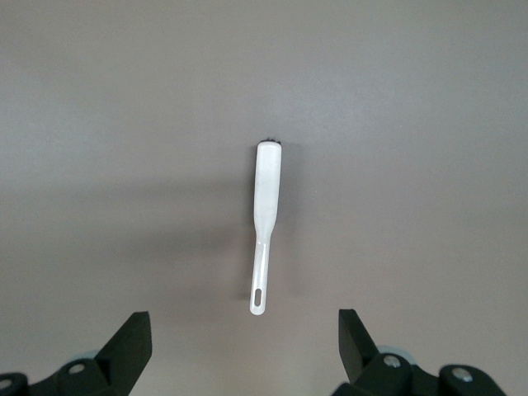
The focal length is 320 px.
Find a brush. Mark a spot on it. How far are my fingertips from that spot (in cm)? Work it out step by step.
Where the fingertips would meet: pixel (245, 315), depth ≈ 16.4 cm
Brush: pixel (266, 217), depth ≈ 51.6 cm
Ahead = object depth - fingertip depth = 51.6 - 16.4 = 35.2 cm
Right of the fingertips ≈ 1.1 cm
Down from the fingertips ≈ -3.1 cm
Distance = sqrt(ahead^2 + right^2 + down^2) = sqrt(35.2^2 + 1.1^2 + (-3.1)^2) = 35.4 cm
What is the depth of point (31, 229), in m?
0.583
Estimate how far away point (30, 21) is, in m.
0.519
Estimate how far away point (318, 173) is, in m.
0.551
